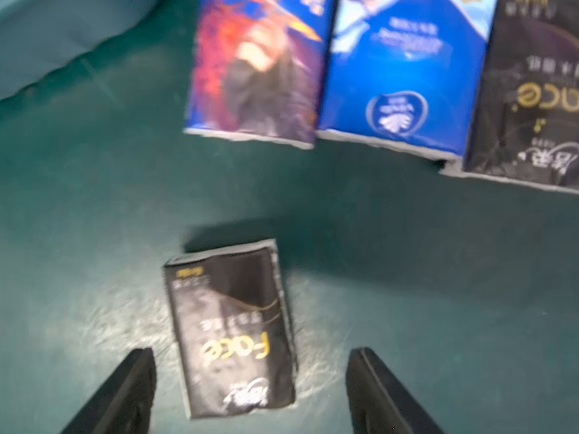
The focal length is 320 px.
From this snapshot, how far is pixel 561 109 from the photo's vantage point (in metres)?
0.13

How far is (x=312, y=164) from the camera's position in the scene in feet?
0.51

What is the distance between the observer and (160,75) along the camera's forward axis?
0.15 m

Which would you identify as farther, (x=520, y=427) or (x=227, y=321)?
(x=520, y=427)

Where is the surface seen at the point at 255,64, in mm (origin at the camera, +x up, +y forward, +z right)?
(55, 121, -14)

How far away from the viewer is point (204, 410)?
14.0 centimetres

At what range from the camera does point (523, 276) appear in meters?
0.16

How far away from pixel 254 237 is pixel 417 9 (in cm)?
10.7

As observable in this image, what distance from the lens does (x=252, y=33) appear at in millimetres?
120

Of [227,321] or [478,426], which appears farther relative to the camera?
[478,426]

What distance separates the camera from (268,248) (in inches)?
5.41

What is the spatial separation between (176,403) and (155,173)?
11.0 cm

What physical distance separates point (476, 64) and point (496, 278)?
0.289 ft

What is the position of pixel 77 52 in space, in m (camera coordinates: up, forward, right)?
(0.070, 0.130, -0.097)

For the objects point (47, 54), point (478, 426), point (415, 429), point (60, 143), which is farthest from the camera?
point (478, 426)

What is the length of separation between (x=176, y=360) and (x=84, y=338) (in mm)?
51

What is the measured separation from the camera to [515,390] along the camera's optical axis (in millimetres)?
168

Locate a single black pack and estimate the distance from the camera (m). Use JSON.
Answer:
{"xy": [233, 330], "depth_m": 0.137}
